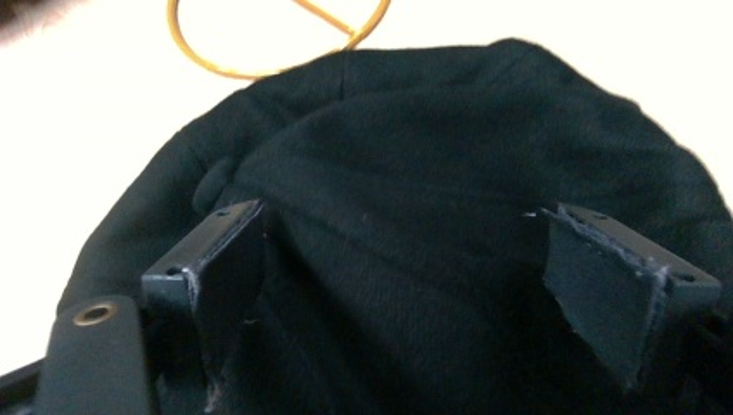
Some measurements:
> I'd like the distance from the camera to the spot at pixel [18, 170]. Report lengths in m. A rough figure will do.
approximately 0.23 metres
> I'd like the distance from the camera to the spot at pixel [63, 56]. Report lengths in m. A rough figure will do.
approximately 0.26 metres
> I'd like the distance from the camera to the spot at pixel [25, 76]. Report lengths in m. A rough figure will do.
approximately 0.26 metres
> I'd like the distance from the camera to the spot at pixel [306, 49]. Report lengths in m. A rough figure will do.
approximately 0.25 metres
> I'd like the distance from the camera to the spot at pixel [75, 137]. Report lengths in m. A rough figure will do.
approximately 0.24 metres
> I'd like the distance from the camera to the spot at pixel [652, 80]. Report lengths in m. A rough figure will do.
approximately 0.21 metres
